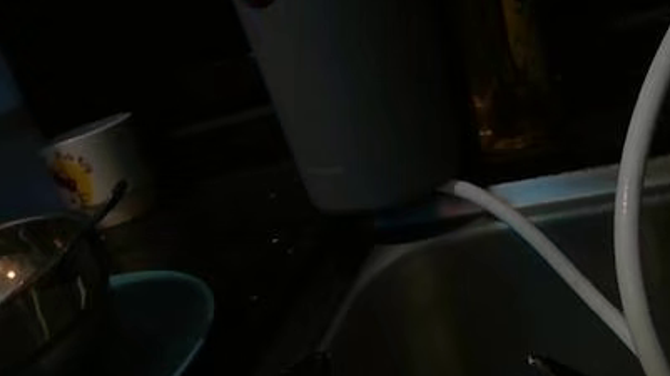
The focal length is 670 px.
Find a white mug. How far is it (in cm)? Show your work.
Pixel: (96, 161)
Edge pixels: (65, 189), (146, 158)
Apparent size = sqrt((146 - 65)^2 + (189 - 158)^2) = 87 px
Physical size ≈ 7.3 cm
Distance from the camera = focal length * physical size / apparent size = 670 * 7.3 / 87 = 56.2 cm
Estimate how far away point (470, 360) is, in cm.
45.8
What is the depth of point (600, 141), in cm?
44.2
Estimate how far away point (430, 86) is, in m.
0.416
